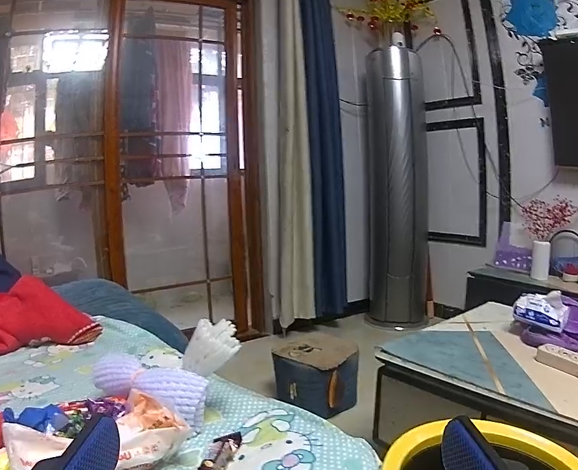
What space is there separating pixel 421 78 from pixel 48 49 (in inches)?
86.31

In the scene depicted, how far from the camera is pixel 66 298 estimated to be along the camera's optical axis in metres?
1.321

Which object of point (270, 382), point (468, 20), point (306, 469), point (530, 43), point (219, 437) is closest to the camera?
point (306, 469)

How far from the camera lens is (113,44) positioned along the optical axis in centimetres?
180.8

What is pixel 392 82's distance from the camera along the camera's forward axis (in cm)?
232.6

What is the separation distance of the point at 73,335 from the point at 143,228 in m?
1.517

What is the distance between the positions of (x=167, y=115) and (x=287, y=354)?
1.459 meters

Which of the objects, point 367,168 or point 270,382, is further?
point 367,168

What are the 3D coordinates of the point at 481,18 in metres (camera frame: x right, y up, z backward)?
(1.222, 1.470, -2.103)

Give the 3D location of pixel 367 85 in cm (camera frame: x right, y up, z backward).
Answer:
(51.4, 101.1, -249.5)

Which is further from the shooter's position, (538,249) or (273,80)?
(273,80)

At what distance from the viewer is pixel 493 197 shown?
7.194ft

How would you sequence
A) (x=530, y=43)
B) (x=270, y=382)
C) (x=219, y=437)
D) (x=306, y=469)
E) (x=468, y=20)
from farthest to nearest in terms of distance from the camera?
(x=468, y=20) → (x=530, y=43) → (x=270, y=382) → (x=219, y=437) → (x=306, y=469)

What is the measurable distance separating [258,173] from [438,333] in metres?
1.557

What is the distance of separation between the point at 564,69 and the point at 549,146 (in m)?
0.471

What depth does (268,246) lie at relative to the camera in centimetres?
229.4

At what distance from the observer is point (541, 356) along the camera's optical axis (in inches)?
30.70

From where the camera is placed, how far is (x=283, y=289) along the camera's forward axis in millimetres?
2247

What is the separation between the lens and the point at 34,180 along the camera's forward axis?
165.3cm

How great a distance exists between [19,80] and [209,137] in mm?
1138

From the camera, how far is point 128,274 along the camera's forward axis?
199.5cm

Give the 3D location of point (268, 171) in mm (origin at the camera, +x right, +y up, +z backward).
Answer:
(-113, 368, -2266)
